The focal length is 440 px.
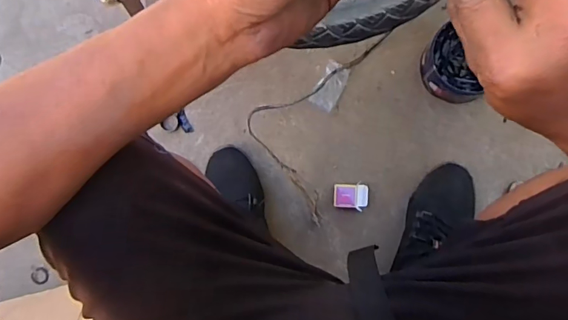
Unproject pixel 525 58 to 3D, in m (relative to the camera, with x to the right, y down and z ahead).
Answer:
(0.109, -0.046, 0.197)

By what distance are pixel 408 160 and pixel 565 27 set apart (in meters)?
0.571

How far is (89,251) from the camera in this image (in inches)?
12.60

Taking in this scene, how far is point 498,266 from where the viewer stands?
0.387 m

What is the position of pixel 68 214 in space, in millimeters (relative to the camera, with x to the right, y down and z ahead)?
(-148, 38, 299)

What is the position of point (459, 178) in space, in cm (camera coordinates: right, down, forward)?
(28.4, 3.0, 70.7)

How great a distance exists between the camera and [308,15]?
27.1cm

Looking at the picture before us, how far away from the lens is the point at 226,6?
9.19 inches

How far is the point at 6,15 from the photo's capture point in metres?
0.816

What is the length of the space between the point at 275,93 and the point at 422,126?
262 millimetres

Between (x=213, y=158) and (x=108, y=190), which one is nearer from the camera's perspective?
(x=108, y=190)

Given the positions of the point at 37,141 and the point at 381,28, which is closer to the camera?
the point at 37,141

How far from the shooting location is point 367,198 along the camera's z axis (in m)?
0.749

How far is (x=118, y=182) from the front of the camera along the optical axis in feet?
1.014

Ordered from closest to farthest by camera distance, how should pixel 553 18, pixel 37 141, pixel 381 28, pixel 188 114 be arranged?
pixel 553 18 → pixel 37 141 → pixel 381 28 → pixel 188 114

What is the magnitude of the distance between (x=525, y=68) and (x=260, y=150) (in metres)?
0.597

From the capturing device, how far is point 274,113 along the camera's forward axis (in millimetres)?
774

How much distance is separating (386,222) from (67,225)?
550mm

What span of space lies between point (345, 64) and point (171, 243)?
1.648 ft

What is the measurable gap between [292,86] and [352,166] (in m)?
0.176

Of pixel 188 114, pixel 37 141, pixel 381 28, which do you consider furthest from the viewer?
pixel 188 114

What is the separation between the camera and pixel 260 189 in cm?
73.8

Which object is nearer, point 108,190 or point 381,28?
point 108,190
